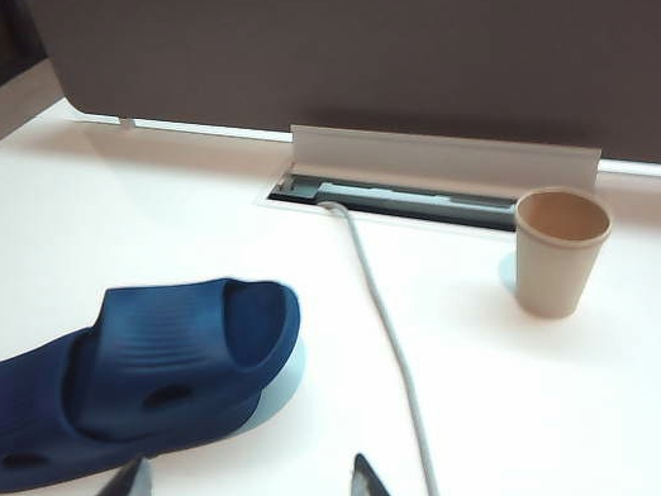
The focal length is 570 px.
Question: Lateral shift needed to align the end effector with the slippers at pixel (120,371), in cm? Count right as positive.
Answer: -12.5

Question: How far forward is the slippers at pixel (120,371), measured from the fingertips along where the gripper points, in cm?
Answer: 23.4

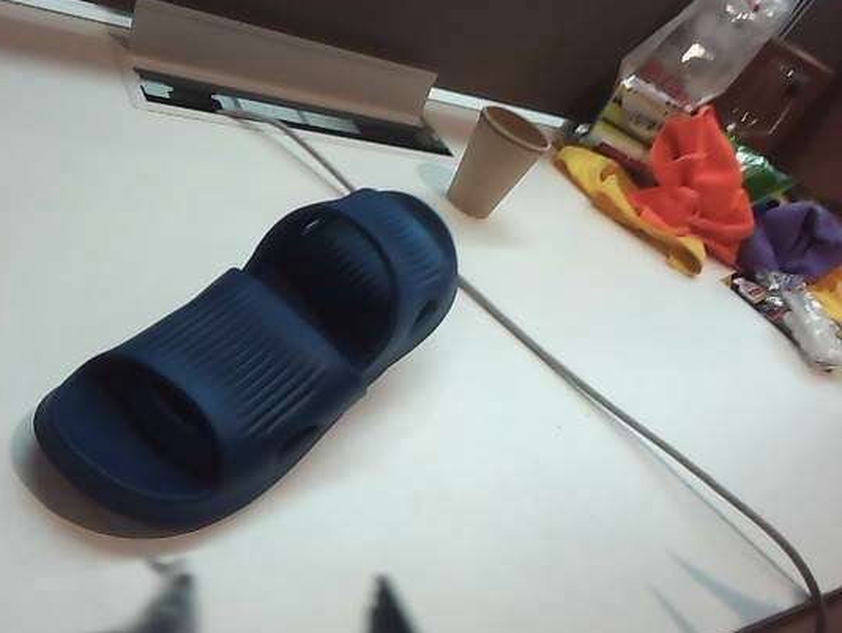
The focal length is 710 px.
Question: Lateral shift needed to align the end effector with the slippers at pixel (251,352), in cm? Count right as positive.
Answer: -4.7

Question: How far forward is the slippers at pixel (251,352), measured from the fingertips along where the gripper points, in cm?
Answer: 26.4

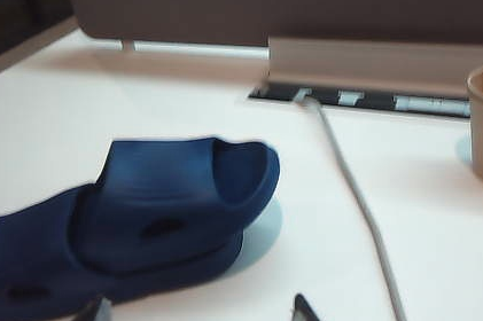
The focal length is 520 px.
Question: Lateral shift needed to align the end effector with the slippers at pixel (110,226), in cm? Count right as positive.
Answer: -10.7

Question: How far forward is the slippers at pixel (110,226), measured from the fingertips along where the gripper points, in cm?
Answer: 24.1

